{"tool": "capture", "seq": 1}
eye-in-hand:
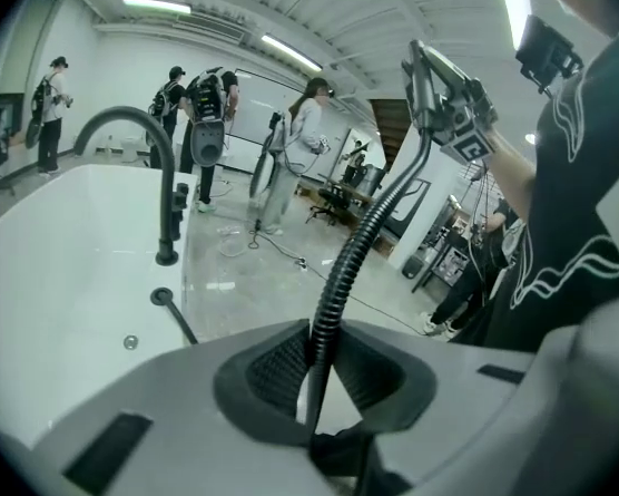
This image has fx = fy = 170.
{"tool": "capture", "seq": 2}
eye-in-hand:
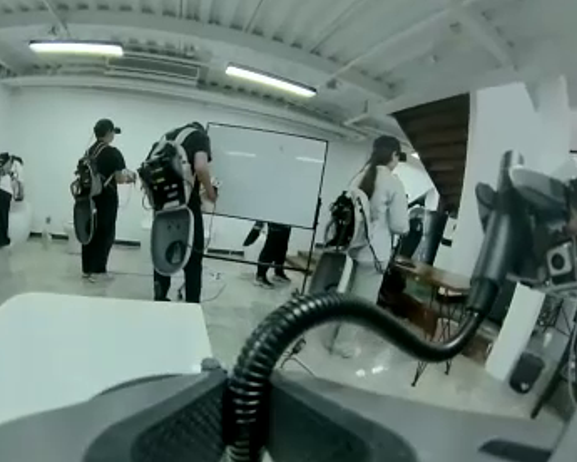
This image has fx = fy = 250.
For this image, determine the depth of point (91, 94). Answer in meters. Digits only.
2.87
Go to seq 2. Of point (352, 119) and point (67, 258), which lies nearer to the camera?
point (67, 258)
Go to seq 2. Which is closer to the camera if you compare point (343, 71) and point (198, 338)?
point (198, 338)
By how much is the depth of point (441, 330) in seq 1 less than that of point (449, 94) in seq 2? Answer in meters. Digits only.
1.44
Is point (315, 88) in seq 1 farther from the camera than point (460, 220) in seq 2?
nope
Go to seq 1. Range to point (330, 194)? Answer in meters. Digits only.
2.76
